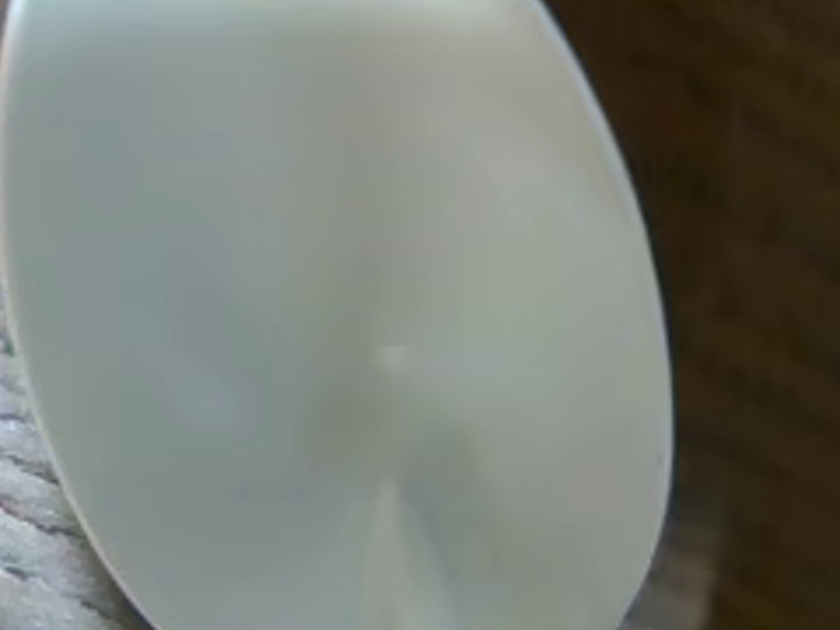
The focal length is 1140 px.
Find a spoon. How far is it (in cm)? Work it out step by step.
Position in the image: (327, 246)
Opposite edges: (67, 489), (658, 328)
Size in the image = √((658 - 67)² + (489 - 328)²) = 613 px
Physical size ≈ 3.7 cm
Depth = focal length × physical size / size in the image = 1140 × 3.7 / 613 = 6.9 cm
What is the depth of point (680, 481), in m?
0.082
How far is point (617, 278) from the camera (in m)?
0.067
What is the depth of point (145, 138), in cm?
6.2
